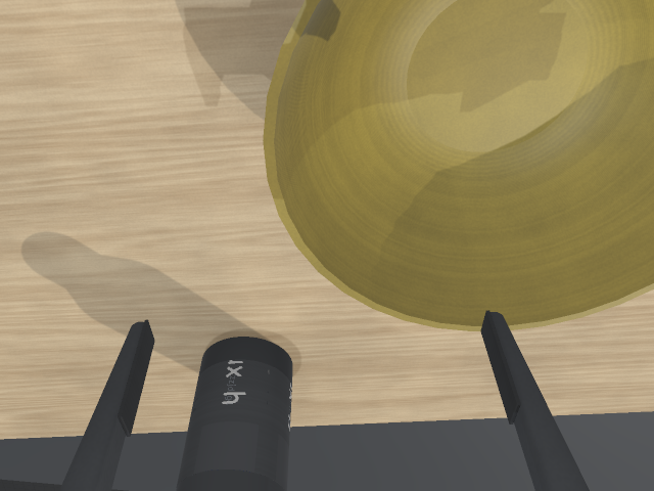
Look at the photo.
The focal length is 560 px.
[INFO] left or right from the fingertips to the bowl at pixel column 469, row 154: Right
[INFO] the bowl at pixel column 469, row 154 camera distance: 22 cm
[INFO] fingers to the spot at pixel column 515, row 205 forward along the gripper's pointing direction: 8 cm
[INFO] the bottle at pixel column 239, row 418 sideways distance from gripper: 4 cm to the left
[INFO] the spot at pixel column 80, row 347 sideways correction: 13 cm to the left
